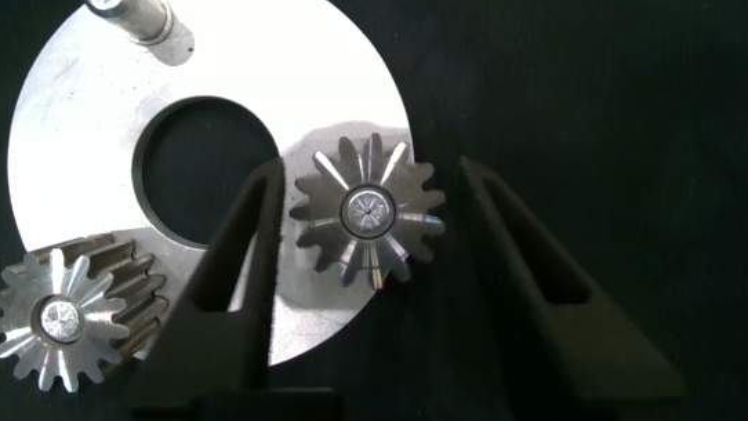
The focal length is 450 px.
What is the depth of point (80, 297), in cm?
12.2
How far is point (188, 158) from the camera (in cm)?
15.3
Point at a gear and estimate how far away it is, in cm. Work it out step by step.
Location: (80, 304)
Edge pixels: (56, 246), (101, 380)
Span in pixels = √((101 − 56)² + (380 − 246)²) = 141 px
True span ≈ 3.9 cm
Depth = focal length × true span / span in pixels = 450 × 3.9 / 141 = 12.4 cm
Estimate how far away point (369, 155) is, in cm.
12.1
